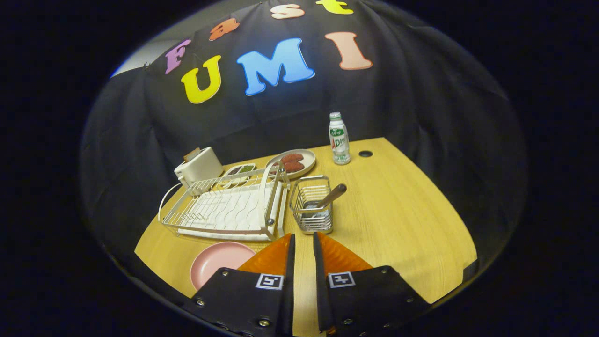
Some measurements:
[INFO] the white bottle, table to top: 198 millimetres
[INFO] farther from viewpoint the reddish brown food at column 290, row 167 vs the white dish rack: The reddish brown food
